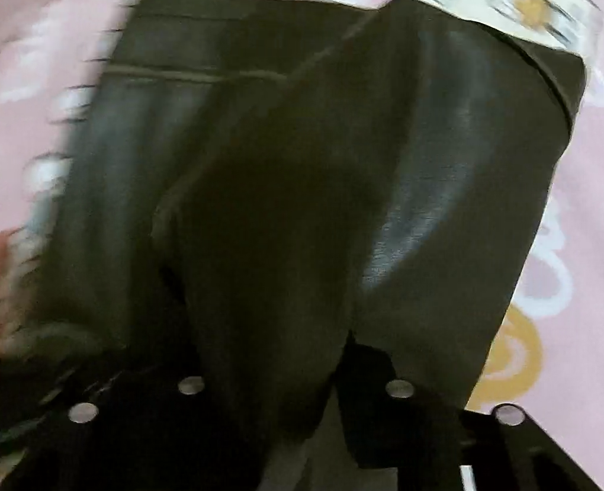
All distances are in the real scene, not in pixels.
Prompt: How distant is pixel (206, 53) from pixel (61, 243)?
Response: 15.9 centimeters.

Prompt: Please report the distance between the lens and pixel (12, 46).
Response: 25.6 centimeters.

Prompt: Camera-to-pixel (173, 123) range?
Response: 20.4 centimeters.

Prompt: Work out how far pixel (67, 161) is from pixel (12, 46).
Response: 20.3 centimeters.

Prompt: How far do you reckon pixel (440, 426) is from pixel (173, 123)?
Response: 20.6 centimeters.

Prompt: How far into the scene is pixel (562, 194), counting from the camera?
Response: 20.8 centimeters.

